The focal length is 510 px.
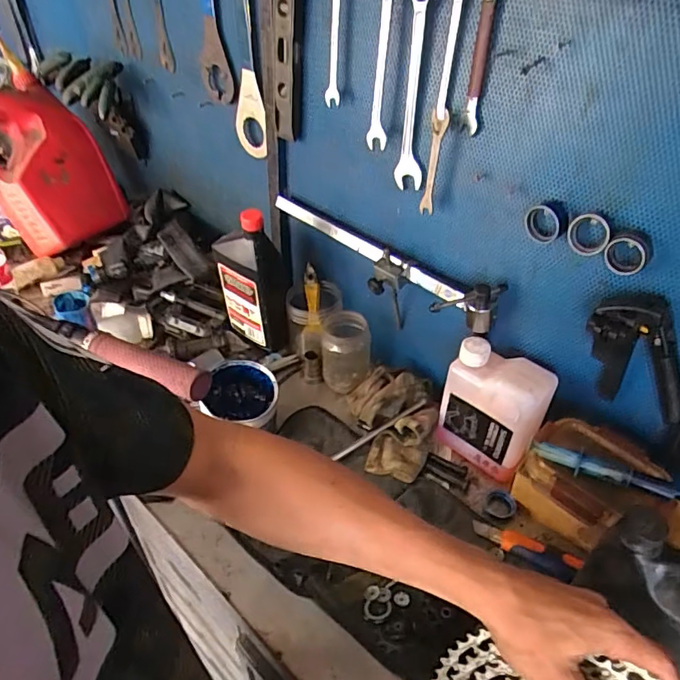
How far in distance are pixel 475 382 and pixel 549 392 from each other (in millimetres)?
87

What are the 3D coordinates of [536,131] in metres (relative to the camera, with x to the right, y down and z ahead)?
(0.198, -0.209, 0.505)

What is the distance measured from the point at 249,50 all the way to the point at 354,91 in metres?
0.174

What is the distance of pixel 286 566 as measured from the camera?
572 millimetres

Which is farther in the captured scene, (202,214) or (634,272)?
(202,214)

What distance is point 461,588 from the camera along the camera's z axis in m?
0.359

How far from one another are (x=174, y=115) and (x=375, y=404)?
638mm

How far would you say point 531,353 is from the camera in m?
0.611

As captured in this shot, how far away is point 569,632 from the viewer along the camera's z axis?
1.091 ft

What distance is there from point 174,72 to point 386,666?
0.919m

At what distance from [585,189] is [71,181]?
3.077 ft

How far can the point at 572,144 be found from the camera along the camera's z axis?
0.487m

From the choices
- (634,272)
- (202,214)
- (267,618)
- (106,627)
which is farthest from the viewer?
(202,214)

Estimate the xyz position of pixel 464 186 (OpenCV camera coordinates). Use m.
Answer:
(0.145, -0.176, 0.583)

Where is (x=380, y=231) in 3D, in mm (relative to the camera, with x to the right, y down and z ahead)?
(59, -152, 717)

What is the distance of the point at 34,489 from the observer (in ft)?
0.833

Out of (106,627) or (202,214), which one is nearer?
(106,627)

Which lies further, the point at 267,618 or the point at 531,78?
the point at 267,618

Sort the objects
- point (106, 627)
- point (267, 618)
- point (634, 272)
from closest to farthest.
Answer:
point (106, 627) < point (634, 272) < point (267, 618)

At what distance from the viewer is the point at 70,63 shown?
1.018 metres

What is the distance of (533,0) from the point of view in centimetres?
47.3

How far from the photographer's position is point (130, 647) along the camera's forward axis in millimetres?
278

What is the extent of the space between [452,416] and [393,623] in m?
0.265
